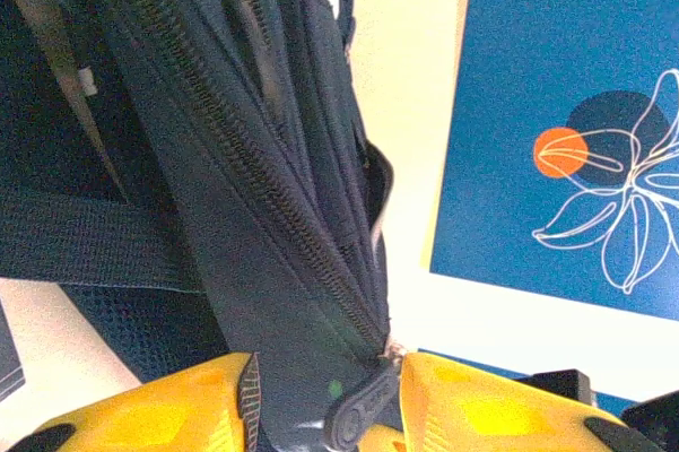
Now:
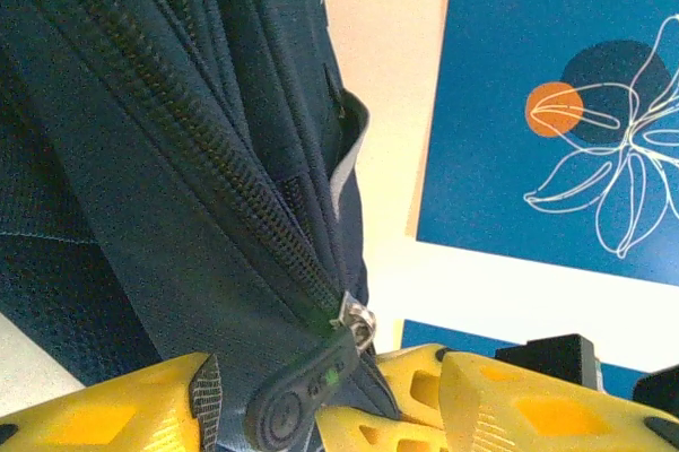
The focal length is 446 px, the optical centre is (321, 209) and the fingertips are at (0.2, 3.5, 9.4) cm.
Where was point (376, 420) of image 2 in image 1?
[403, 438]
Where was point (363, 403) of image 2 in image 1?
[396, 423]
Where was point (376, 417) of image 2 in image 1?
[401, 433]
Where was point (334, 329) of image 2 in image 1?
[381, 362]
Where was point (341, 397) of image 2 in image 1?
[382, 416]
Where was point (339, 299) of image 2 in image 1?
[383, 337]
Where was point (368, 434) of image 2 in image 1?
[400, 448]
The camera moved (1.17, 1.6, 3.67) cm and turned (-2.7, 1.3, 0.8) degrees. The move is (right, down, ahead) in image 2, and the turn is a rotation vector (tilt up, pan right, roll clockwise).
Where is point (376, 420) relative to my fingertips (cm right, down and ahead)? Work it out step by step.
Match in image 1: (403, 438)
Lens distortion: small
Without the rotation = (403, 438) rotated by (2.7, -1.3, -0.8) degrees = (394, 410)
Shift in x = 394 - 376 = 18 px
Pixels from centre = 394 - 321 = 73 px
Depth = (focal length * move right - pixels from centre * move ahead) / shift = (446 * 1.17 - 73 * 3.67) / 18 = (521.82 - 267.91) / 18 = 253.91 / 18 = 14.1 cm
Right of the camera = (x - centre x) * depth / focal length = (376 - 321) * 14.1 / 446 = 1.7 cm
Down from the camera = (y - centre y) * depth / focal length = (420 - 209) * 14.1 / 446 = 6.7 cm
Offset = (right, down, depth) - fingertips = (1.7, 6.7, 14.1) - (0.2, 3.5, 9.4) = (1.5, 3.2, 4.7) cm
Between the fingers? no
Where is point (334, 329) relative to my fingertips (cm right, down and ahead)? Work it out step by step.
Match in image 1: (381, 362)
Lens distortion: small
Without the rotation = (381, 362) rotated by (2.7, -1.3, -0.8) degrees = (372, 338)
Shift in x = 372 - 334 = 38 px
Pixels from centre = 372 - 321 = 51 px
Depth = (focal length * move right - pixels from centre * move ahead) / shift = (446 * 1.17 - 51 * 3.67) / 38 = (521.82 - 187.17) / 38 = 334.65 / 38 = 8.8 cm
Right of the camera = (x - centre x) * depth / focal length = (334 - 321) * 8.8 / 446 = 0.3 cm
Down from the camera = (y - centre y) * depth / focal length = (329 - 209) * 8.8 / 446 = 2.4 cm
Offset = (right, down, depth) - fingertips = (0.3, 2.4, 8.8) - (0.2, 3.5, 9.4) = (0.1, -1.1, -0.6) cm
Between the fingers? maybe
